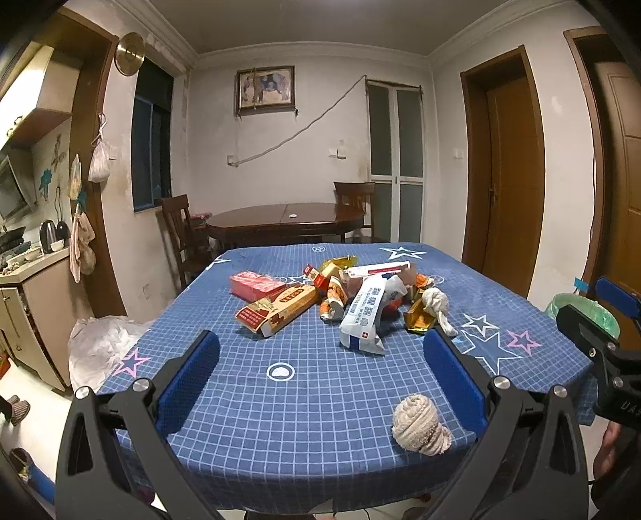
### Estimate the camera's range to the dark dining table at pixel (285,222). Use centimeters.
137.2

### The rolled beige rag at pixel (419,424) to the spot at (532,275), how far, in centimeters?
192.7

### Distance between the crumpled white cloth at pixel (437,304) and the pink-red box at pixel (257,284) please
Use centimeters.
33.1

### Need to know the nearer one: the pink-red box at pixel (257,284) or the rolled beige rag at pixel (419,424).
rolled beige rag

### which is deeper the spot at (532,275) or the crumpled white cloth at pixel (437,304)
spot at (532,275)

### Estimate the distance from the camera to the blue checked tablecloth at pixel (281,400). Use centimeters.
23.7

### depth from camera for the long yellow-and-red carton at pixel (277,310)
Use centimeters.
38.4

